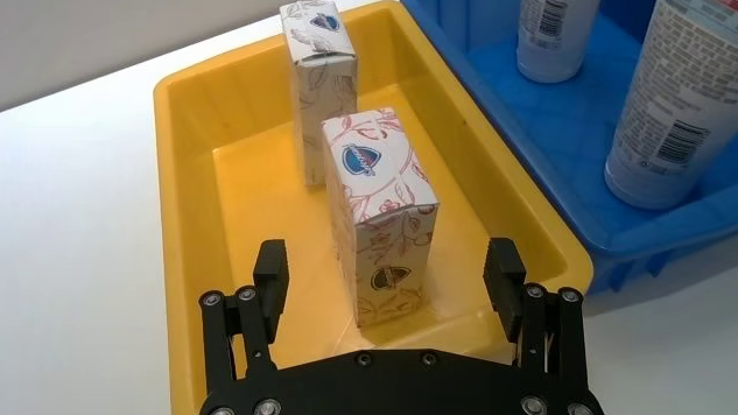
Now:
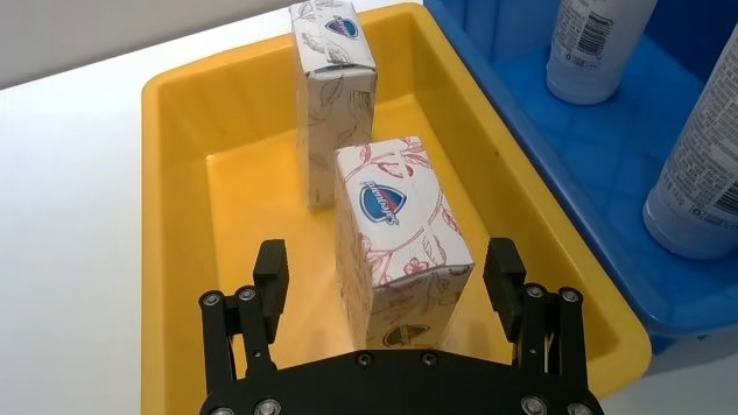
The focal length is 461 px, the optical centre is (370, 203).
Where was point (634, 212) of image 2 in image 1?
[597, 174]
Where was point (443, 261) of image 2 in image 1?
[412, 202]
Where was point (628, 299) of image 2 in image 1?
[576, 232]
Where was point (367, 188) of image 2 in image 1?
[348, 149]
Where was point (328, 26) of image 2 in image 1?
[312, 22]
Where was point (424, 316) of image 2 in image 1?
[404, 257]
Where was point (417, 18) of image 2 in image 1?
[394, 13]
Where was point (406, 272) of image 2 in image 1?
[381, 211]
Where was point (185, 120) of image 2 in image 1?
[193, 116]
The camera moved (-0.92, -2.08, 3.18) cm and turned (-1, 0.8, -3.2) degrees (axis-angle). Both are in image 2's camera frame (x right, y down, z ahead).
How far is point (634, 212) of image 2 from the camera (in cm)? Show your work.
In image 1: (597, 174)
Lens distortion: small
Corrected for the turn = (597, 174) rotated by (1, -0.8, 3.2) degrees = (591, 179)
Shift in x = 591 - 634 = -43 px
Pixels from centre = 591 - 370 = 221 px
Depth = (focal length * move right - pixels from centre * move ahead) / shift = (461 * (-0.92) - 221 * 3.18) / (-43) = (-424.12 - 702.78) / (-43) = -1126.9 / (-43) = 26.2 cm
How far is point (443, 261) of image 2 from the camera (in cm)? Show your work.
In image 1: (412, 202)
Lens distortion: small
Corrected for the turn = (412, 202) rotated by (1, -0.8, 3.2) degrees = (406, 196)
Shift in y = 196 - 261 = -65 px
Pixels from centre = 196 - 203 = -7 px
Depth = (focal length * move down - pixels from centre * move ahead) / shift = (461 * (-2.08) - (-7) * 3.18) / (-65) = (-958.88 - (-22.26)) / (-65) = -936.62 / (-65) = 14.4 cm
